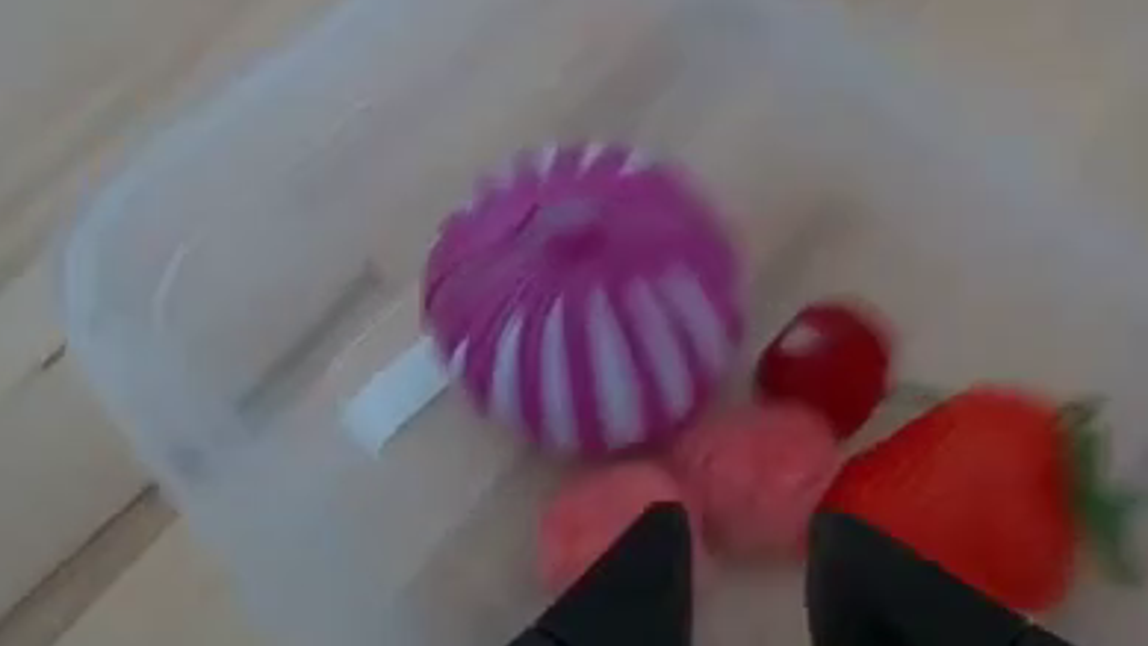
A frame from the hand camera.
**Question:** Regardless of distance from the camera, which is larger, the purple striped ball or the cherry?
**Answer:** the purple striped ball

**Question:** Would a person carrying the strawberry at (978,494) over to the purple striped ball have to move it toward the right or the left side of the photo?
**Answer:** left

**Question:** To get the purple striped ball over to the cherry, would it have to go right or left in the image?
**Answer:** right

**Question:** Image-space vertical direction needed to move the strawberry at (978,494) onto the cherry: up or down?
**Answer:** up

**Question:** Compared to the strawberry at (978,494), is the purple striped ball down or up on screen?
**Answer:** up

